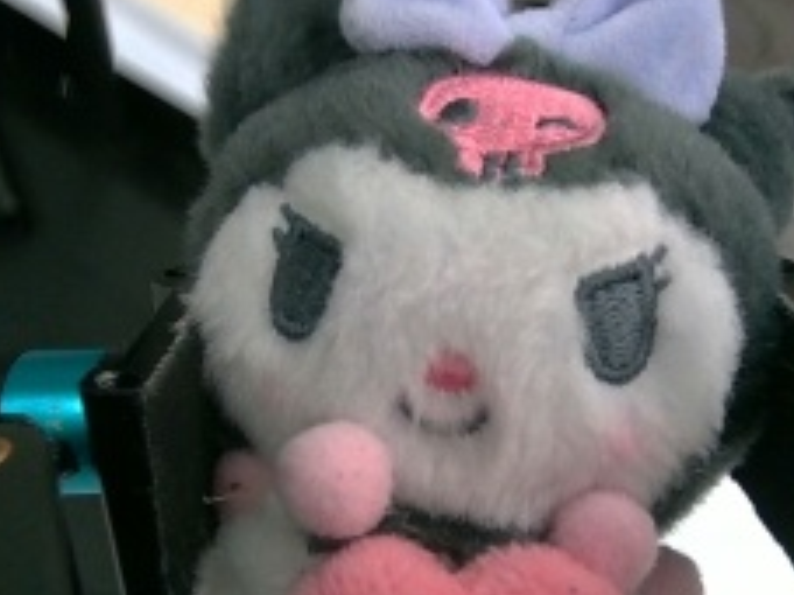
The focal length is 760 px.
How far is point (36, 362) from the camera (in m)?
0.087
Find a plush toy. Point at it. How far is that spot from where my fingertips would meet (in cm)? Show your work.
Where the fingertips would meet: at (471, 401), depth ~ 11.2 cm
Plush toy: at (491, 211), depth ~ 7.6 cm
Forward = object depth - fingertip depth = 7.6 - 11.2 = -3.6 cm
Right of the fingertips ~ -0.1 cm
Down from the fingertips ~ -2.2 cm
Distance = sqrt(forward**2 + right**2 + down**2) = sqrt((-3.6)**2 + (-0.1)**2 + (-2.2)**2) = 4.2 cm
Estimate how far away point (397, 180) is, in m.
0.079
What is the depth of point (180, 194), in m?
0.262
